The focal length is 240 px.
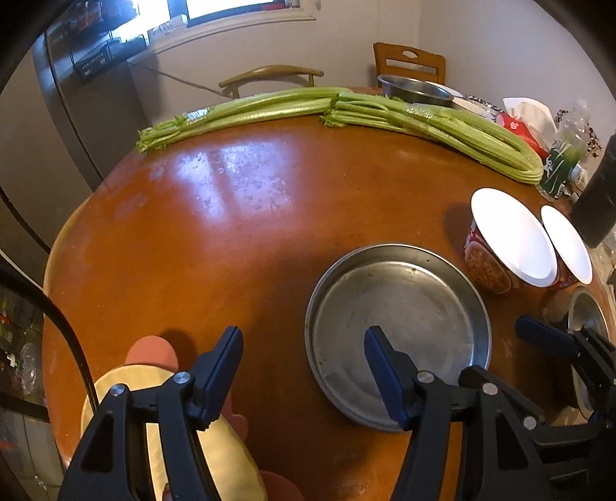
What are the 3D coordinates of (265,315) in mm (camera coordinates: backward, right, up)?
(-173, -30, -35)

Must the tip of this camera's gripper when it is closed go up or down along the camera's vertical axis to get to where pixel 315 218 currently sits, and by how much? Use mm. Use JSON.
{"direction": "up", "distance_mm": 82}

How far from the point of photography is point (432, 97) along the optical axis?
11.99 inches

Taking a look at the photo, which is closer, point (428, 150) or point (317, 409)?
point (317, 409)

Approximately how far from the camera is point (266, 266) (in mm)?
196

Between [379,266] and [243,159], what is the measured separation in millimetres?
230

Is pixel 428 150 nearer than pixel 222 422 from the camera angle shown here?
No

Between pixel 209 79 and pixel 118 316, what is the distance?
120.7cm

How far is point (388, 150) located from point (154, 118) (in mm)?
1244

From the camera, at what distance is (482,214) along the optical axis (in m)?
0.156

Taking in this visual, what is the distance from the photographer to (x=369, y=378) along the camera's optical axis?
143 mm

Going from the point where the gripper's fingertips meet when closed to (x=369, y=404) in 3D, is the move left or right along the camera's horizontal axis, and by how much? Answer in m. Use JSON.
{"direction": "right", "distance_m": 0.042}

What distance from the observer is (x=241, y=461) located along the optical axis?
0.088 m

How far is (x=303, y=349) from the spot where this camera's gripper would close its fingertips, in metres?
0.035

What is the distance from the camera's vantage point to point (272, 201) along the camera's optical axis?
238 millimetres

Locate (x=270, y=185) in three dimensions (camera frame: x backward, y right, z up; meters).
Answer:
(-0.252, -0.040, 0.093)

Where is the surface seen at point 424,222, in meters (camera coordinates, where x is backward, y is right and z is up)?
(-0.217, 0.122, 0.047)

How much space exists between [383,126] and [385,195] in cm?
17.7

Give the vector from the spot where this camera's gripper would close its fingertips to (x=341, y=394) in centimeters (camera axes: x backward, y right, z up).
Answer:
(-0.5, 2.4, -4.6)

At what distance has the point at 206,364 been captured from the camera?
82mm

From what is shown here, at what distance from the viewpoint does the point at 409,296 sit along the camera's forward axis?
0.567 ft

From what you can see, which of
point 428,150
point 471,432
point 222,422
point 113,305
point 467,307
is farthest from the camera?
point 428,150

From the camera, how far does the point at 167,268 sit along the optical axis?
0.199 meters

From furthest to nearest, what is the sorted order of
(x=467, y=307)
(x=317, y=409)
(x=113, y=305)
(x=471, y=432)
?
(x=113, y=305) → (x=467, y=307) → (x=317, y=409) → (x=471, y=432)

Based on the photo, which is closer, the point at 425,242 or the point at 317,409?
the point at 317,409

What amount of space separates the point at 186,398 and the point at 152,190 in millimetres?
314

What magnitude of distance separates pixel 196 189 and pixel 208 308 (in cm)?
16.4
